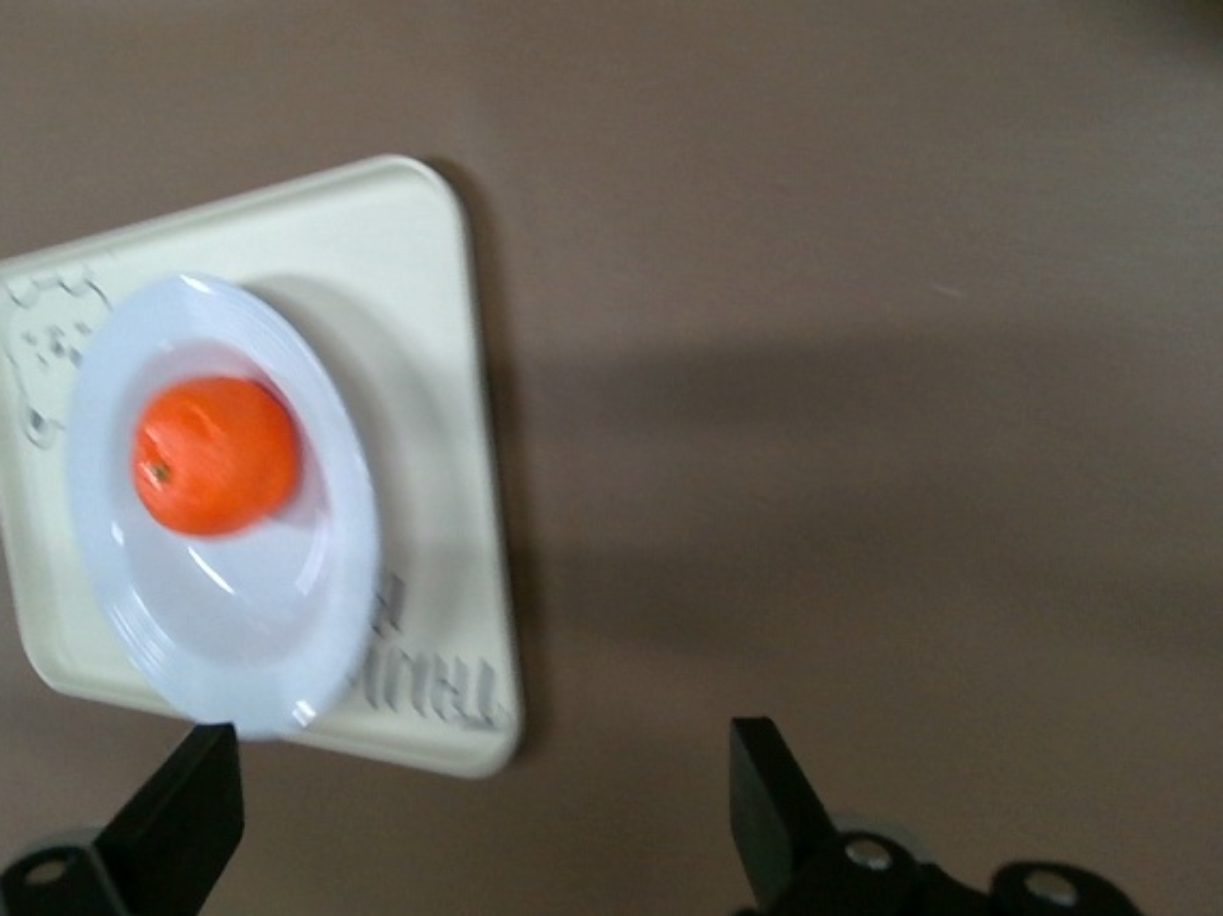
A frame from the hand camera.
Input: Would nudging the camera leftward bring the tray at pixel (357,252) closer to the middle of the view?
Output: Yes
Input: If you cut the picture in two and binned the half without the orange at pixel (215,445), which half, left or right, did you bin?
Output: Right
